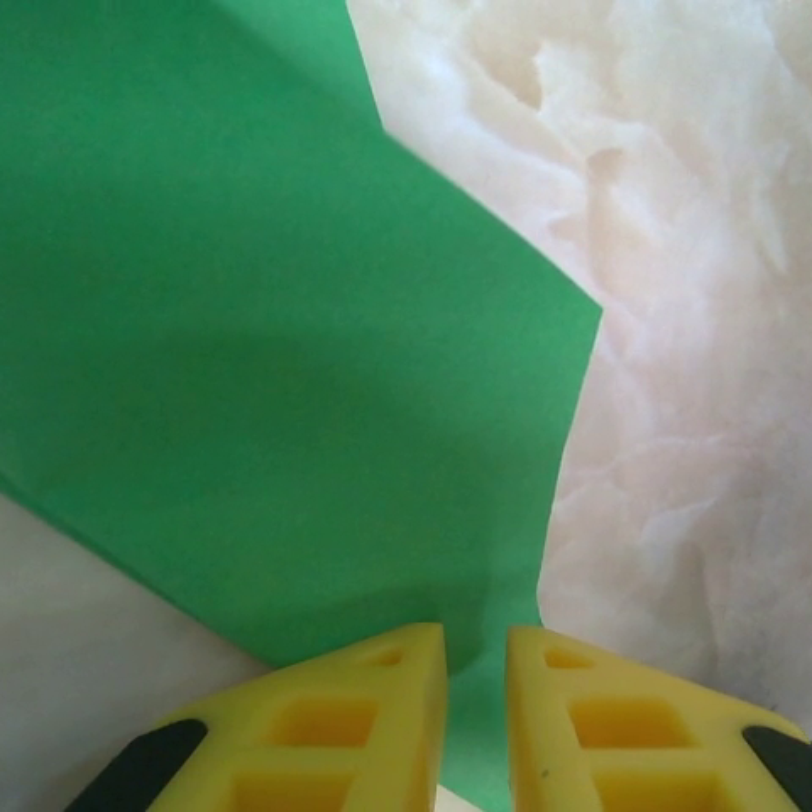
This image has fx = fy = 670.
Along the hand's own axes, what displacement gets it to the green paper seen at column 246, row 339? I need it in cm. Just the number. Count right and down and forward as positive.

[-2.6, -4.7, +0.0]

